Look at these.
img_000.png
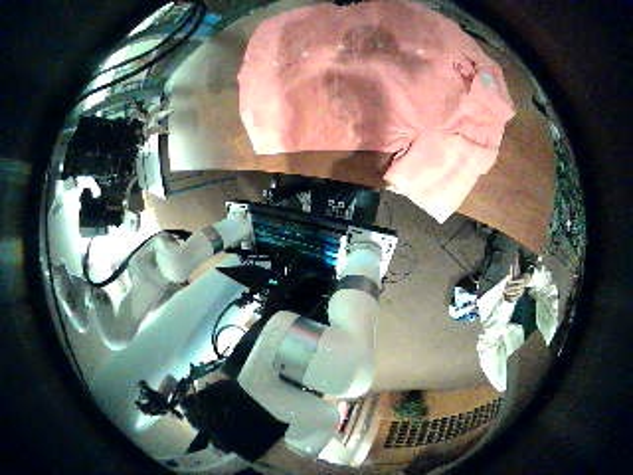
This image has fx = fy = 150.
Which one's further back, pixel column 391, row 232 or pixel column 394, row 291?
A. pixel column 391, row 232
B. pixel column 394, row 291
B.
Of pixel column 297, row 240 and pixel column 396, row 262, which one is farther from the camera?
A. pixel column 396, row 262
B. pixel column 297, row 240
A.
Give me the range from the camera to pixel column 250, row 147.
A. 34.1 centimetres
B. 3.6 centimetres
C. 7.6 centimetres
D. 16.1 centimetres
A.
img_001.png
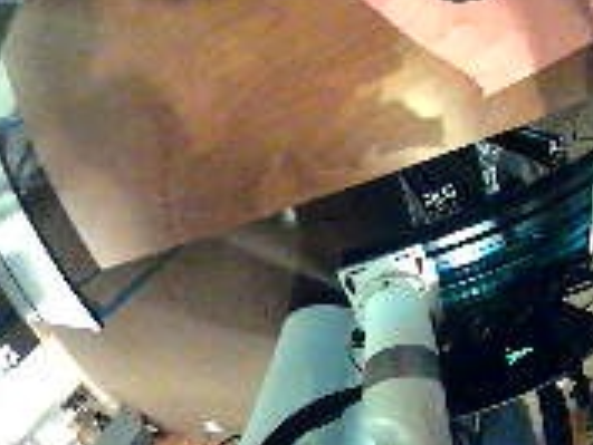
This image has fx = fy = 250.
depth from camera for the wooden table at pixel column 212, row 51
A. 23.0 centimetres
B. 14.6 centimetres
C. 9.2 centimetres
A.
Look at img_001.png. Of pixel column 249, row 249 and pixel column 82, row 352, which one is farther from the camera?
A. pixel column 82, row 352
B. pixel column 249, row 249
A.
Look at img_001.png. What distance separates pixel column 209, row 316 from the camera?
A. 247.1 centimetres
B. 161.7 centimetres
B.
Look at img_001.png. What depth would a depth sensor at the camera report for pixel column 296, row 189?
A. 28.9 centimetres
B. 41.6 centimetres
A.
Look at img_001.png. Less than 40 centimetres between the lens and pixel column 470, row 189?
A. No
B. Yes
A.
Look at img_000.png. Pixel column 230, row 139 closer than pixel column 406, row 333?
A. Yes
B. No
A.
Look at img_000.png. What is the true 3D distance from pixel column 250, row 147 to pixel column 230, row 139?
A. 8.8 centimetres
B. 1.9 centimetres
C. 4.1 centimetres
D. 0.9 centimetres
A.
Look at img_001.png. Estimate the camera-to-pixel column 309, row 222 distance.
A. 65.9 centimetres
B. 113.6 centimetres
B.
